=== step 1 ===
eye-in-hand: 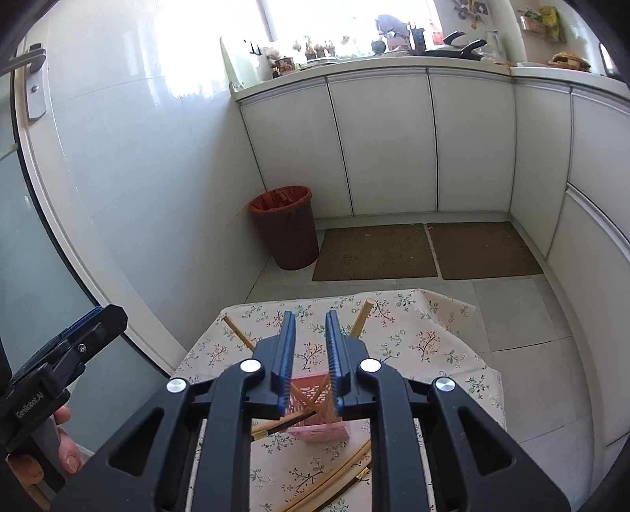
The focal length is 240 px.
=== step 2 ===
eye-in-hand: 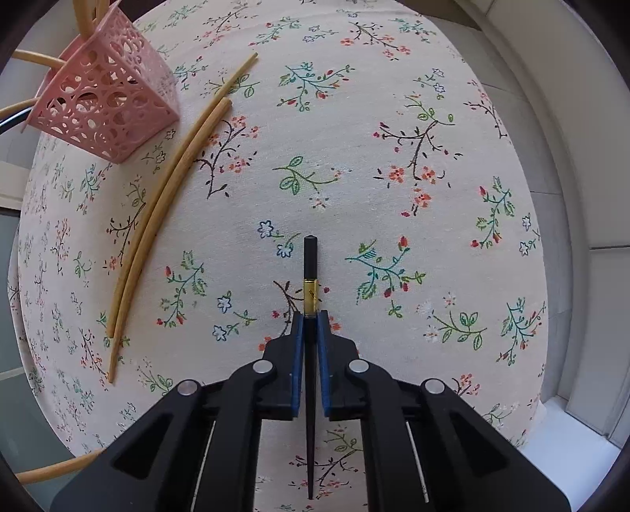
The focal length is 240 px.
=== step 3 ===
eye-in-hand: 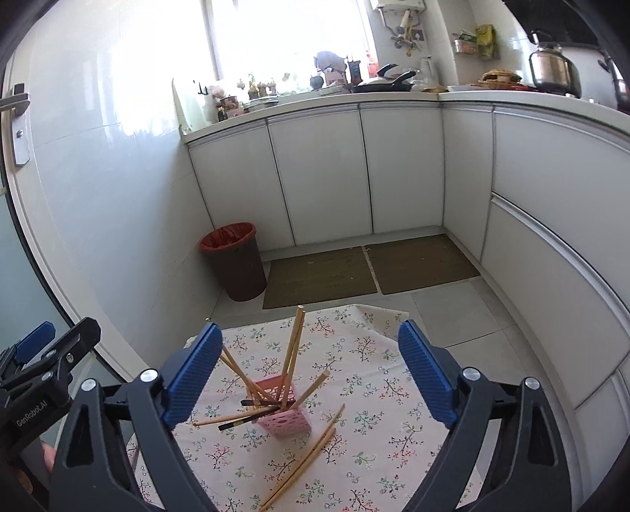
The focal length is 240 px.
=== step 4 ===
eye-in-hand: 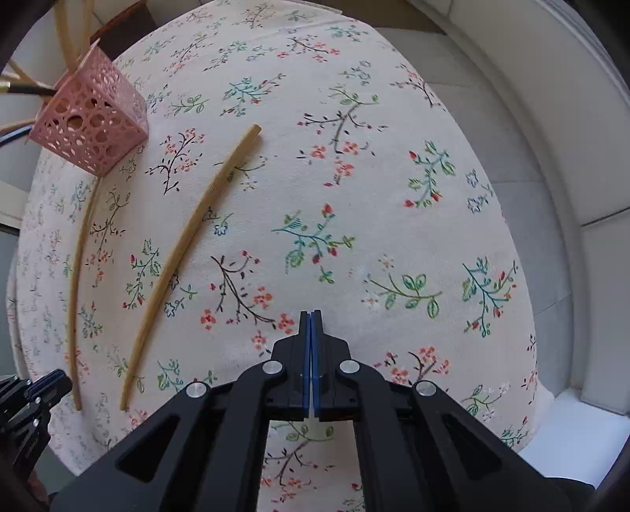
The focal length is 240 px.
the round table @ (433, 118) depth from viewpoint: 0.138m
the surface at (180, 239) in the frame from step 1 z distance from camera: 0.649m
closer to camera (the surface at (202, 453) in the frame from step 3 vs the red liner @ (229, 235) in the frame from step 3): the surface at (202, 453) in the frame from step 3
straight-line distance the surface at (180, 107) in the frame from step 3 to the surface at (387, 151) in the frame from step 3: 1.001m
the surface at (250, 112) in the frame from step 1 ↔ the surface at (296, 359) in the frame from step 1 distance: 0.997m
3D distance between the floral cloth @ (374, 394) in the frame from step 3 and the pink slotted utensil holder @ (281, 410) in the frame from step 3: 0.177m
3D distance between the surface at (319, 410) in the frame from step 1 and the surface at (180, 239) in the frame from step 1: 0.604m
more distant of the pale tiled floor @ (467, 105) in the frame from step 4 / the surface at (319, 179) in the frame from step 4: the pale tiled floor @ (467, 105) in the frame from step 4
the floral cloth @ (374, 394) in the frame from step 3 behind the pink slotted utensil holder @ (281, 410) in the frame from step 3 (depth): 0.070m
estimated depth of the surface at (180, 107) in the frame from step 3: 0.849m
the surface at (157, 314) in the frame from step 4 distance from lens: 0.134m
